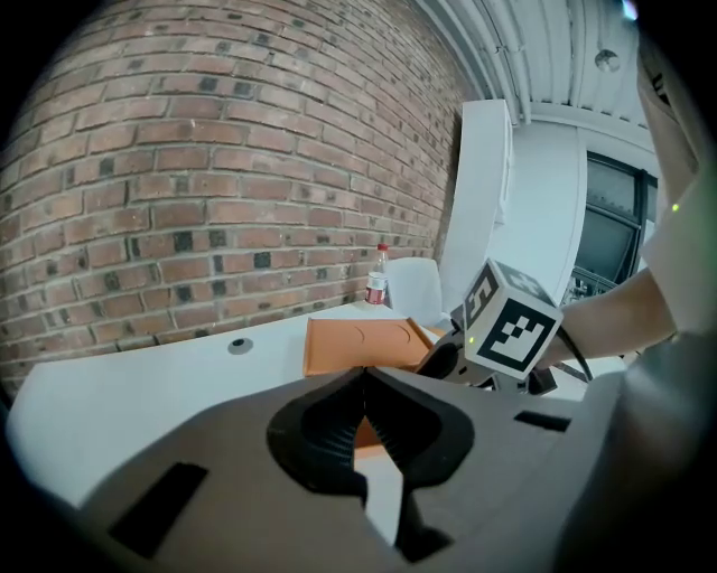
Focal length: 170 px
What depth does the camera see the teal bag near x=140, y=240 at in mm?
Not visible

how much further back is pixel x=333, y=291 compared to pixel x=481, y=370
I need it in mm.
461 mm

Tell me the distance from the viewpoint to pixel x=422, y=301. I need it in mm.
844 mm

